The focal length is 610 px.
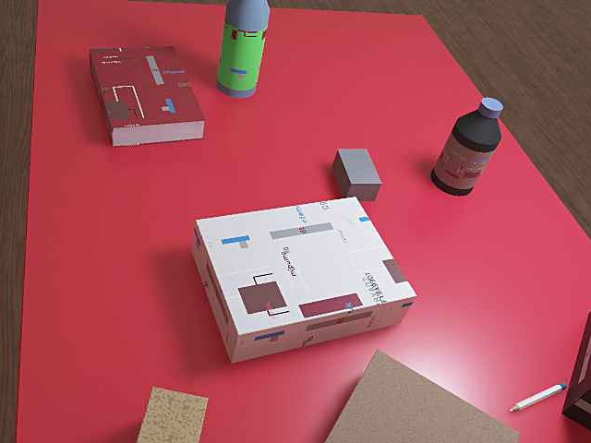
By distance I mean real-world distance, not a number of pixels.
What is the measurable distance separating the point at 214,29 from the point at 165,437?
80.8cm

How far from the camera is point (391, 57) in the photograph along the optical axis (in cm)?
117.5

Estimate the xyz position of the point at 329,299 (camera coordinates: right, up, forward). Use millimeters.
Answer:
(37, -85, 666)

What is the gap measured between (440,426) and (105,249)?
1.391 feet

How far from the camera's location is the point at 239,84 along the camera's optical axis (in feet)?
3.173

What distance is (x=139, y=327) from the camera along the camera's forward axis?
658 millimetres

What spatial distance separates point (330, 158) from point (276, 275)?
306 mm

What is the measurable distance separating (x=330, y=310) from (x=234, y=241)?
0.136 m

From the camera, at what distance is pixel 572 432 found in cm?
68.1

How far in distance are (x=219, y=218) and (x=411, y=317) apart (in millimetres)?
263

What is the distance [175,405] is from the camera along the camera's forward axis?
544 millimetres

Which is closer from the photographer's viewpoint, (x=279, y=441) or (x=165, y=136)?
(x=279, y=441)

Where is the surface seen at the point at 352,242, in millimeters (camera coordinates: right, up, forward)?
(68, -25, 733)

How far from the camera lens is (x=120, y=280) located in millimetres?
695

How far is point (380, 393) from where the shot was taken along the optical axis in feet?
1.993

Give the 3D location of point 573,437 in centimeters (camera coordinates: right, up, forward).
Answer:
(30.4, -23.6, 67.8)

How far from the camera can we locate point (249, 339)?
0.626m

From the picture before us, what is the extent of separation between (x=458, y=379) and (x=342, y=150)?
36.0cm

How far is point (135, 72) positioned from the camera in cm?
91.8
